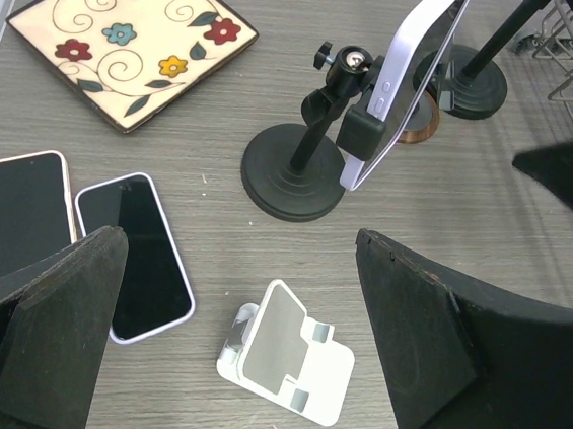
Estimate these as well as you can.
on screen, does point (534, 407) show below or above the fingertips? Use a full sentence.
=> Point (534, 407) appears below the fingertips in the photo.
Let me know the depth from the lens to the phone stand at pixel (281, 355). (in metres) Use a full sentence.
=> The phone stand at pixel (281, 355) is at a depth of 0.268 metres.
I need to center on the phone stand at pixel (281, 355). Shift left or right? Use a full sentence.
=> From the hand's current position, the phone stand at pixel (281, 355) is to the right.
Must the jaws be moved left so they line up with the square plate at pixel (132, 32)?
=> Yes
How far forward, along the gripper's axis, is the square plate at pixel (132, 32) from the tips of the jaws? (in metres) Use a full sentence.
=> The forward offset of the square plate at pixel (132, 32) from the gripper's fingertips along the gripper's pointing direction is 0.359 metres.
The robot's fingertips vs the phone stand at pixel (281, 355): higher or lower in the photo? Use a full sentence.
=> The robot's fingertips are higher in the photo.
